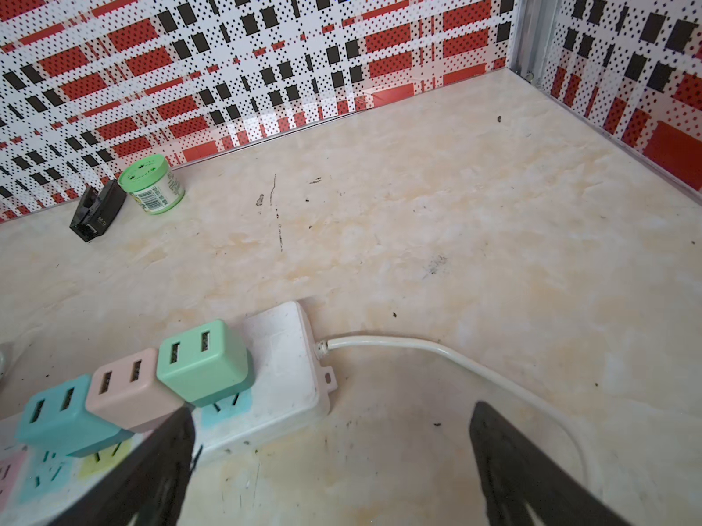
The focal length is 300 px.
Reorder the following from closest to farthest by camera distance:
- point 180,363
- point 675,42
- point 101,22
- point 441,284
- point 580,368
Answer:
point 180,363
point 580,368
point 441,284
point 675,42
point 101,22

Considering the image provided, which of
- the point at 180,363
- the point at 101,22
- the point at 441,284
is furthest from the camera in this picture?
the point at 101,22

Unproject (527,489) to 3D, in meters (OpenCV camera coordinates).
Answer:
(0.041, 0.050, 0.074)

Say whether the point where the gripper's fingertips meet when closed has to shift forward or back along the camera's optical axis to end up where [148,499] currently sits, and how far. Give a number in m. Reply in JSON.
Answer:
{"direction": "back", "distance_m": 0.024}

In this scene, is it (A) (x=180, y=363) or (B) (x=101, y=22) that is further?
(B) (x=101, y=22)

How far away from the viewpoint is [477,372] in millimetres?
199

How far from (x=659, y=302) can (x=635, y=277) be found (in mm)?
20

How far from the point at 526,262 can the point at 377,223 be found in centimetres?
13.2

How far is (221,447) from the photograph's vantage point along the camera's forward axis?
17.6cm

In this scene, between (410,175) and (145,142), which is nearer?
(410,175)

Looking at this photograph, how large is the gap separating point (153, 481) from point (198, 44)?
0.53m

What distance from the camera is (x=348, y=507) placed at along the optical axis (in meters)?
0.17

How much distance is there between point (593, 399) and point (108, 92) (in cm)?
67.4

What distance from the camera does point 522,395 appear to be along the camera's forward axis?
189 millimetres

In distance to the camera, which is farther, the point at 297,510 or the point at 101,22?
the point at 101,22

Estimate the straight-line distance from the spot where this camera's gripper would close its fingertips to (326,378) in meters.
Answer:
0.13

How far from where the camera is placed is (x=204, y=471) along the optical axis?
0.636ft

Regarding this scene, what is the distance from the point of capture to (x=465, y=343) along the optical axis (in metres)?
0.21

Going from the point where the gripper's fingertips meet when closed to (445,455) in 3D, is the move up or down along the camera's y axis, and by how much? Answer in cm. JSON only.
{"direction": "down", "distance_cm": 5.6}

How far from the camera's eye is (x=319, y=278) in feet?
0.90

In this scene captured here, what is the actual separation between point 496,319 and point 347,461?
136 millimetres

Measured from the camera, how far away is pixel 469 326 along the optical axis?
0.725ft

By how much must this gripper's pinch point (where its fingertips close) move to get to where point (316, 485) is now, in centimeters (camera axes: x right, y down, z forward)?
(-1.3, 7.7, 8.4)

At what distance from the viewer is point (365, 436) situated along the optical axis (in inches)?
7.50

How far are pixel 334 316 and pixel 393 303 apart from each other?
1.95 inches

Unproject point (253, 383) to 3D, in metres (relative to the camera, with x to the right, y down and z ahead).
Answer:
(-0.065, 0.074, 0.191)

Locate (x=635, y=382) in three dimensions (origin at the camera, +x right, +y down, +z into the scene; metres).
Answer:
(0.163, 0.064, 0.184)
